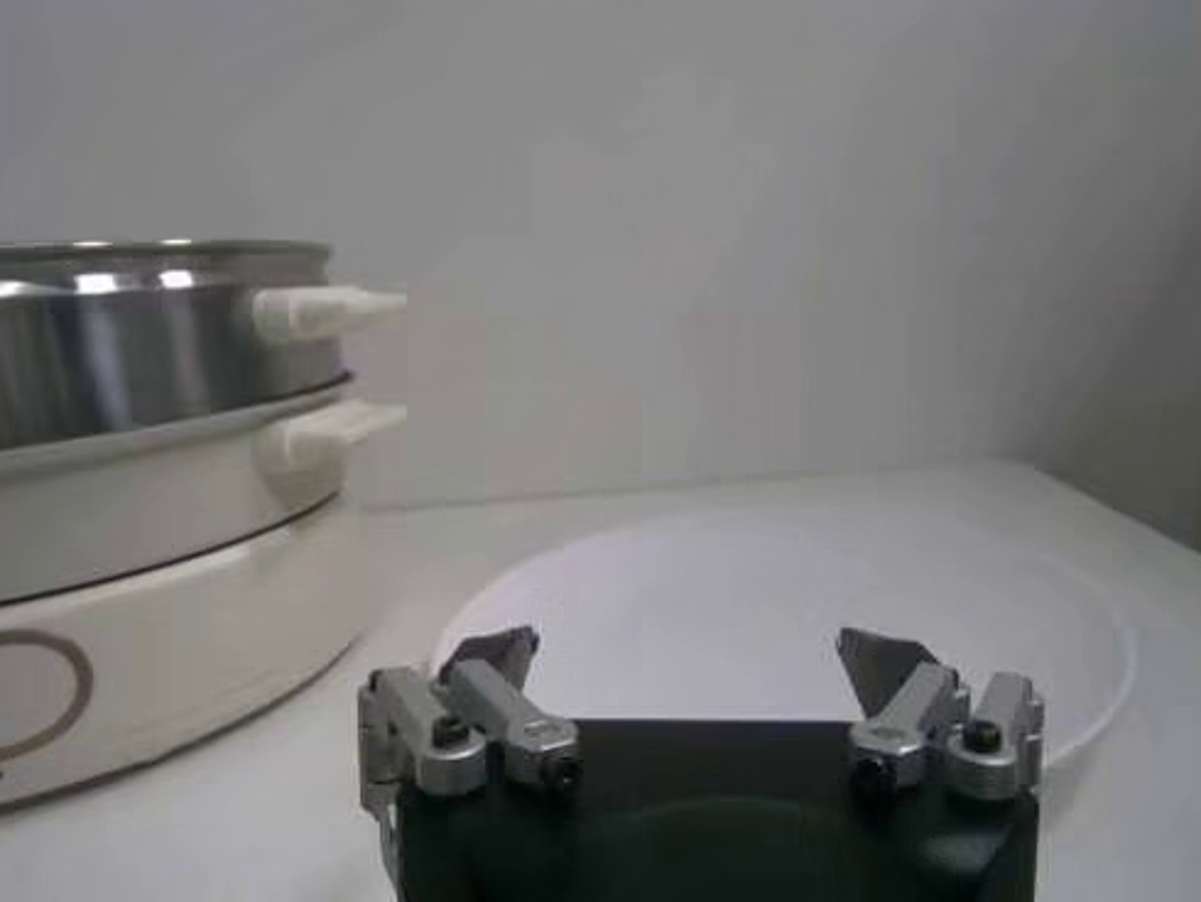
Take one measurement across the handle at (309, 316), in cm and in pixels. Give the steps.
Physical size ≈ 5.4 cm
Edge pixels: (253, 316), (378, 316)
Size in pixels = 378 - 253 = 125 px
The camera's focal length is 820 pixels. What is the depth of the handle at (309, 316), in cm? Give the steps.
Depth = focal length * physical size / size in pixels = 820 * 5.4 / 125 = 35.4 cm
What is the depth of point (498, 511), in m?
0.708
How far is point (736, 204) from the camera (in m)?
0.680
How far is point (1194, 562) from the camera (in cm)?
47.5
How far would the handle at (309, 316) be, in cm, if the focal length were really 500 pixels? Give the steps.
Depth = focal length * physical size / size in pixels = 500 * 5.4 / 125 = 21.6 cm
